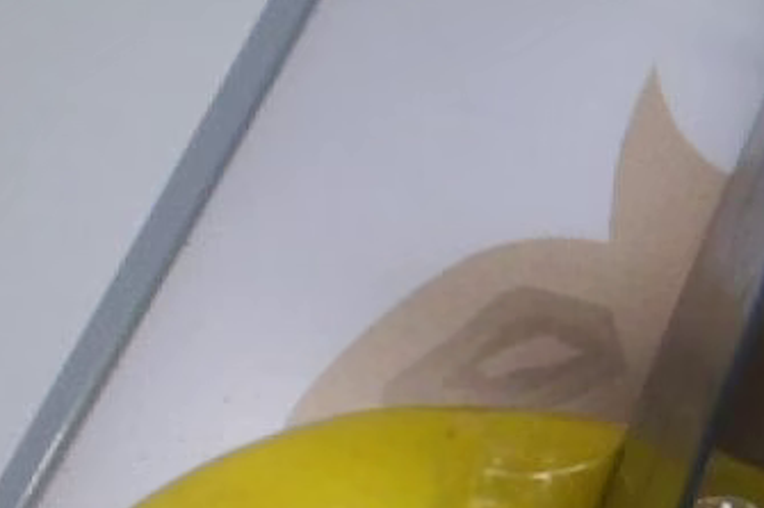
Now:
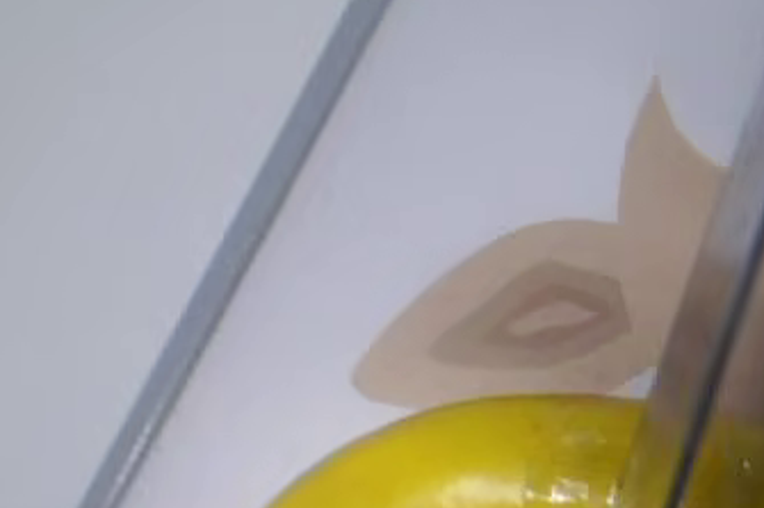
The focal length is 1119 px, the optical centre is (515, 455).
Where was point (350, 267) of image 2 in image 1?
[284, 291]
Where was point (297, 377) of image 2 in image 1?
[220, 424]
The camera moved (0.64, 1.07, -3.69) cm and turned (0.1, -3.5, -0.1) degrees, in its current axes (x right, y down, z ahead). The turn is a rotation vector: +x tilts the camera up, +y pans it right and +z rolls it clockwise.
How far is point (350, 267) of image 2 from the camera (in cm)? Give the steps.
Match in image 1: (284, 291)
Lens distortion: small
Without the rotation = (284, 291) rotated by (-0.1, 3.5, 0.1) degrees = (355, 294)
Shift in y = 294 - 267 = 27 px
Pixels from centre = 294 - 455 = -161 px
Depth = (focal length * move down - pixels from centre * move ahead) / shift = (1119 * 1.07 - (-161) * (-3.69)) / 27 = (1197.33 - 594.09) / 27 = 603.24 / 27 = 22.3 cm
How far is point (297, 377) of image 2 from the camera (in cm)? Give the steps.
Match in image 1: (220, 424)
Lens distortion: small
Without the rotation = (220, 424) rotated by (-0.1, 3.5, 0.1) degrees = (292, 426)
Shift in y = 426 - 377 = 49 px
Pixels from centre = 426 - 455 = -29 px
Depth = (focal length * move down - pixels from centre * move ahead) / shift = (1119 * 1.07 - (-29) * (-3.69)) / 49 = (1197.33 - 107.01) / 49 = 1090.32 / 49 = 22.3 cm
